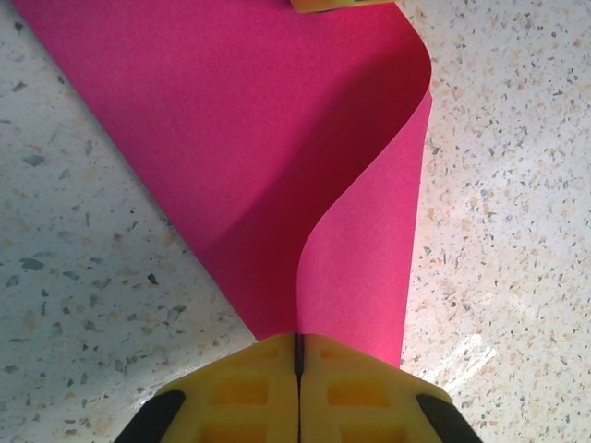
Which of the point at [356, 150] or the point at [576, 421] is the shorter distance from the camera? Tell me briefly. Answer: Looks like the point at [356, 150].
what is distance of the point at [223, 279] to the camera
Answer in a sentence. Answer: It's roughly 10.7 centimeters from the lens.
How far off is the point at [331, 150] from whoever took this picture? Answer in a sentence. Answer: It's roughly 10.8 centimeters from the lens.
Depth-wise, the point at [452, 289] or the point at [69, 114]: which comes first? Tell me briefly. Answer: The point at [69, 114], it seems.
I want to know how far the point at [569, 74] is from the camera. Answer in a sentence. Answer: It's about 14.7 centimeters away.
